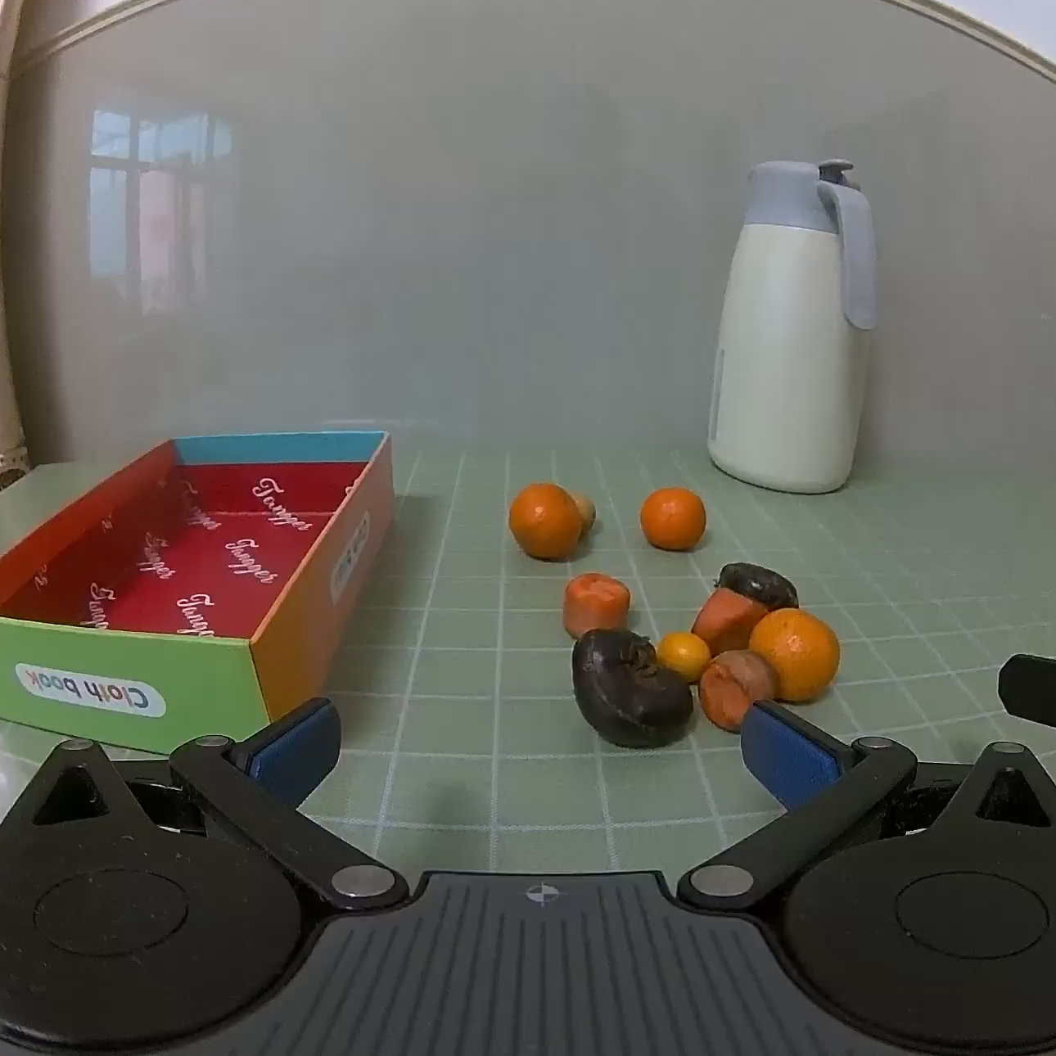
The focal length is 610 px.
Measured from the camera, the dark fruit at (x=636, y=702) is 0.206 m away.
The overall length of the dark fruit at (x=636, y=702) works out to 0.051 m.
